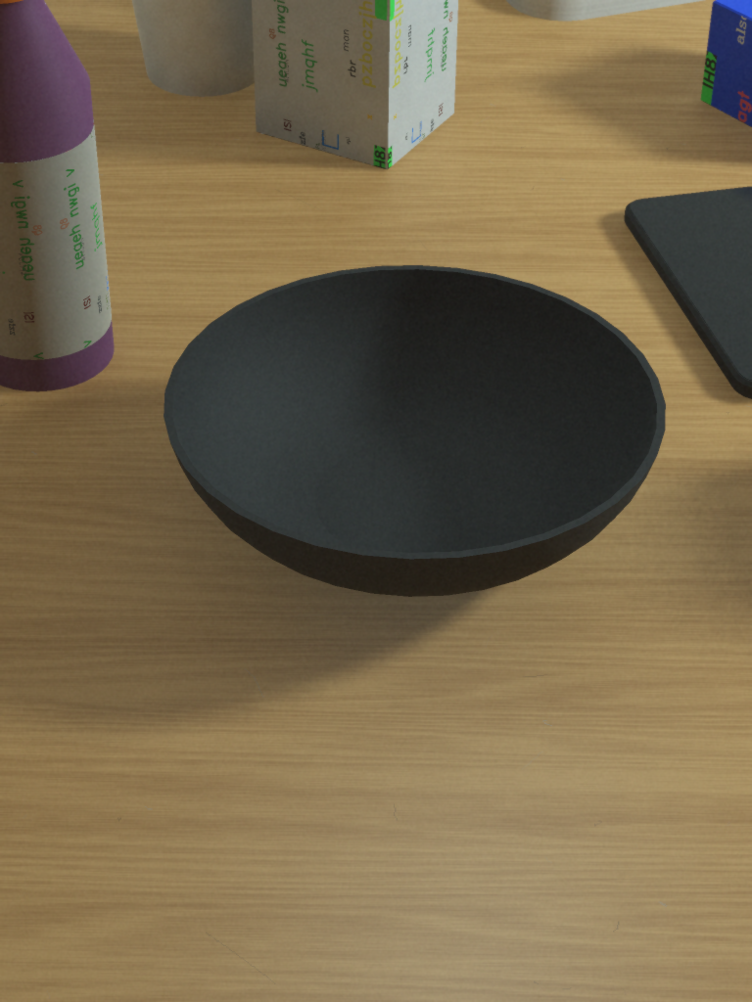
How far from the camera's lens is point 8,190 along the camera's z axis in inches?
27.58

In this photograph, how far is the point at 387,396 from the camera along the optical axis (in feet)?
2.419

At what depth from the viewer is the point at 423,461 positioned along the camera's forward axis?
2.351ft

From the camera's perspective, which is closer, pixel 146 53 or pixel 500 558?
pixel 500 558

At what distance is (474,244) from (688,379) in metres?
0.129

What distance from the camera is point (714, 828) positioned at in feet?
1.912

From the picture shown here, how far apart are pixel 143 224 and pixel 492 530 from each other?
0.259 m

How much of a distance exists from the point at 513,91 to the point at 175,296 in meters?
0.242

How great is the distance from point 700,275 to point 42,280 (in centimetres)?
27.4

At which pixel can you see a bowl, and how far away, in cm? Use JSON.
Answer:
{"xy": [414, 427], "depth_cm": 73.2}

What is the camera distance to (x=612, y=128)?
929 millimetres

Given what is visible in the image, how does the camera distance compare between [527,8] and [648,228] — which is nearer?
[648,228]

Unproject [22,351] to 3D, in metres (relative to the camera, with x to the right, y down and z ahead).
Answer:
(-0.135, -0.057, 0.744)

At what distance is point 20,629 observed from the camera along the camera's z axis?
64.9 centimetres

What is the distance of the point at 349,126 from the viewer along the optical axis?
892mm

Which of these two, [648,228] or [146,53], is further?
[146,53]

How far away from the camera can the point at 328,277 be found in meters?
0.730

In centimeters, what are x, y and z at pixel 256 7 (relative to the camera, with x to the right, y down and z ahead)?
(-5.4, -22.4, 88.2)
